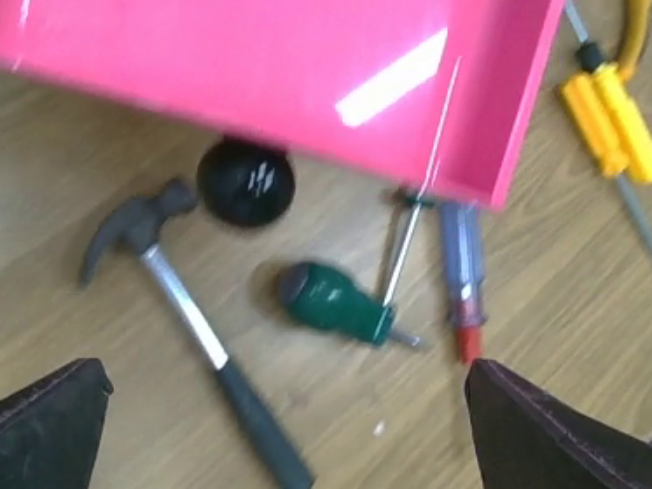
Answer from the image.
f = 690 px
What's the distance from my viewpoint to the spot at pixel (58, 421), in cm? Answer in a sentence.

I'd estimate 12.0 cm.

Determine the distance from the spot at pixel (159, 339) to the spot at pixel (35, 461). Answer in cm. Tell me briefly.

Around 21.0 cm, point to point.

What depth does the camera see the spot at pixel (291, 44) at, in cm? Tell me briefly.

Close to 22.6 cm.

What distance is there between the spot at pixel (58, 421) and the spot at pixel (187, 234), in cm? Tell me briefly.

Around 20.9 cm.

